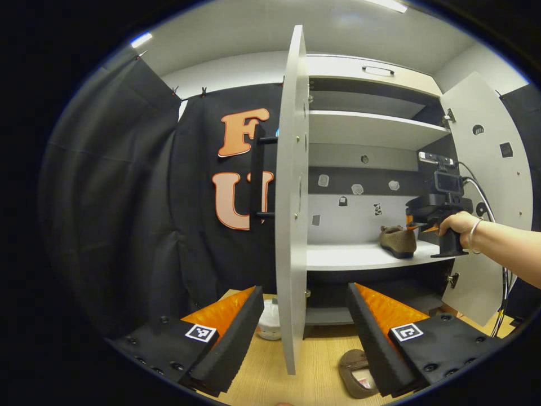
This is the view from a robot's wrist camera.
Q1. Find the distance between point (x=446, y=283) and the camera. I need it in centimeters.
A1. Around 32.3 cm.

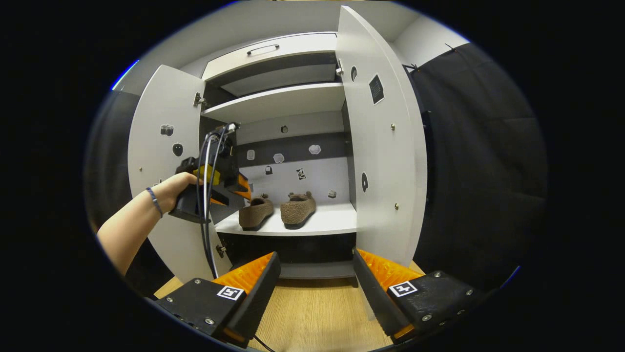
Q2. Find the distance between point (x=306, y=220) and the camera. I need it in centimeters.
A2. Around 50.2 cm.

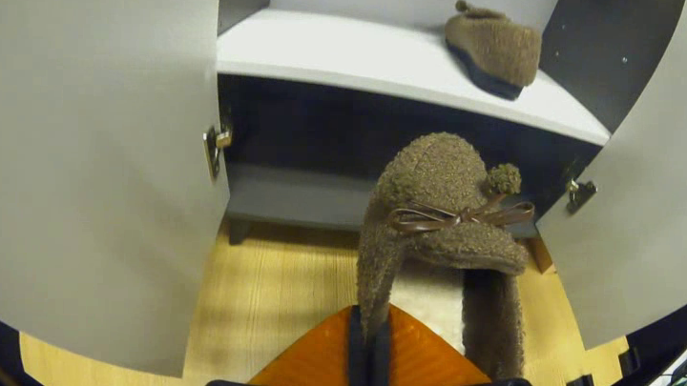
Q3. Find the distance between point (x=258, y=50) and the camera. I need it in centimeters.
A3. Around 28.3 cm.

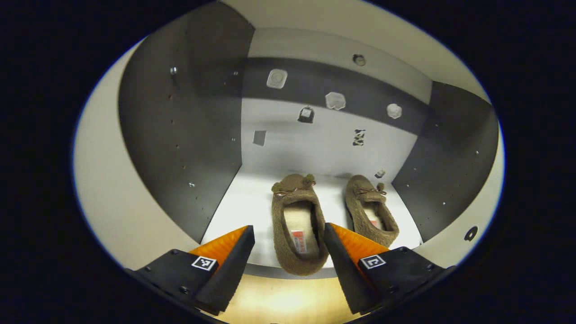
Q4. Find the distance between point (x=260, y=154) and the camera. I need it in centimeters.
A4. Around 41.2 cm.

